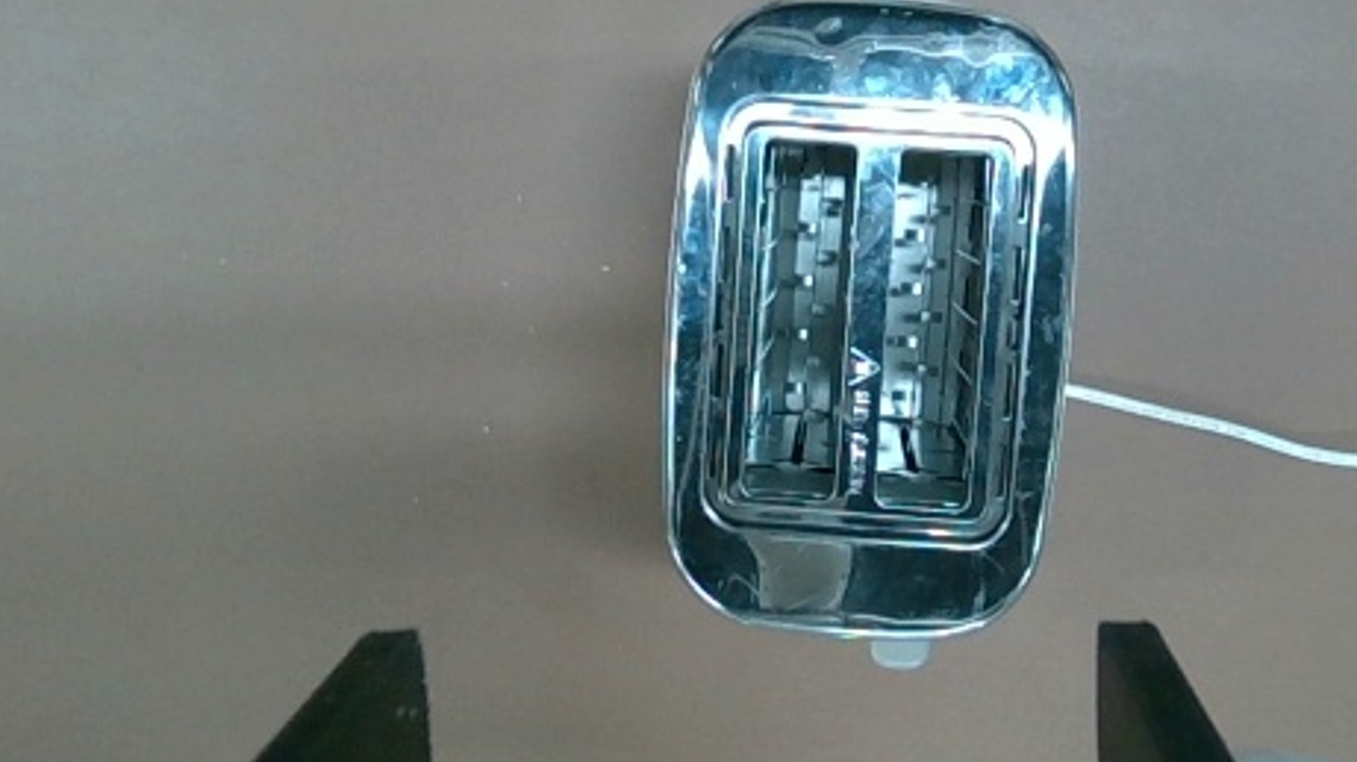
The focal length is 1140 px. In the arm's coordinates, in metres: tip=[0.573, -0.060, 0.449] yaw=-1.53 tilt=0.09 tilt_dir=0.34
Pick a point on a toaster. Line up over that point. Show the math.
Toaster: at (866, 313)
Going straight down, the gripper lands at: (824, 355)
Offset right in the picture ≈ 0.018 m
Offset up in the picture ≈ 0.018 m
Picture right, in the arm's axes = (cos(yaw), sin(yaw)) = (cos(-1.53), sin(-1.53)) = (0.041, -0.999)
Picture up, in the arm's axes = (-sin(yaw), cos(yaw)) = (0.999, 0.041)
Move = offset right × picture right + offset up × picture up = 0.018 × (0.041, -0.999) + 0.018 × (0.999, 0.041) = (0.019, -0.017) m
Goal = tip + move = (0.573, -0.060) + (0.019, -0.017) = (0.592, -0.077) m
Distance to move = √(0.019² + (-0.017)²) = 0.025 m
Lined up before moving (within 0.02 m)? 0.025 ≥ 0.02, so no
